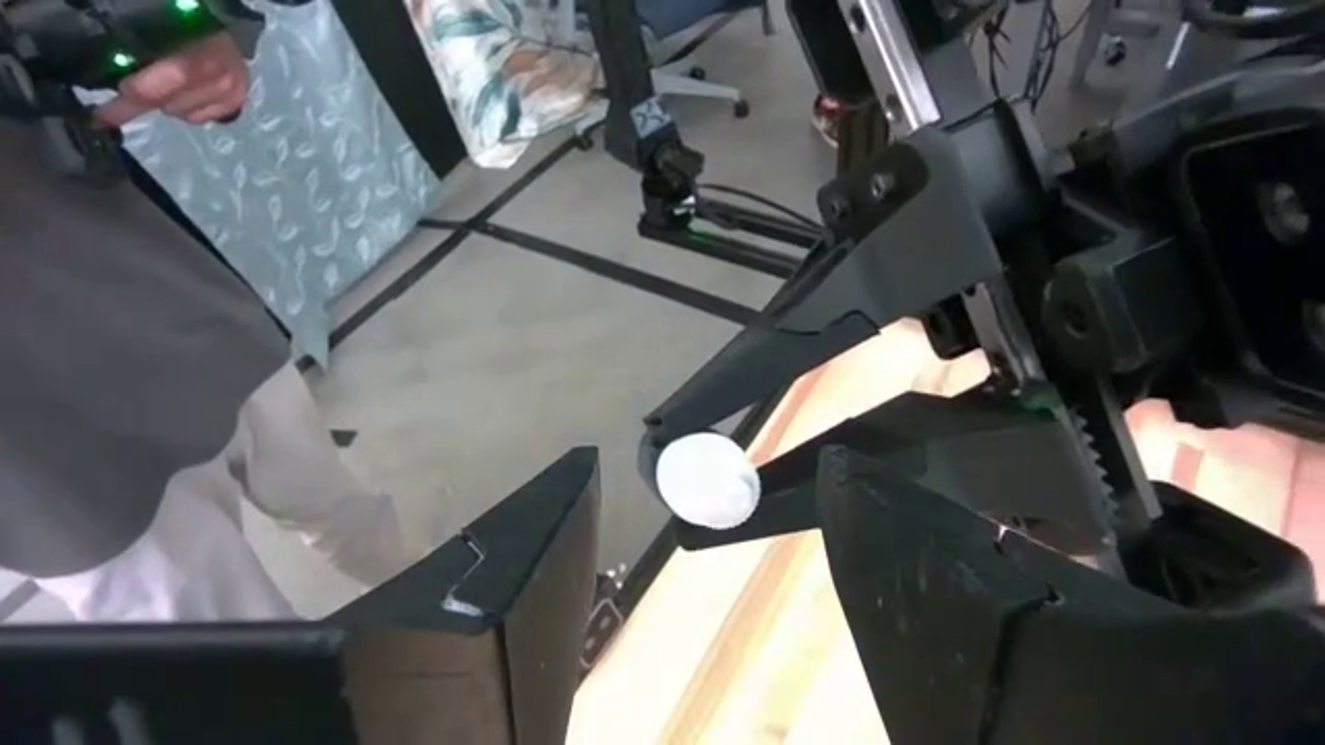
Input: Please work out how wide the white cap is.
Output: 1.9 cm
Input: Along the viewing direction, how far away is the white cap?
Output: 12.3 cm
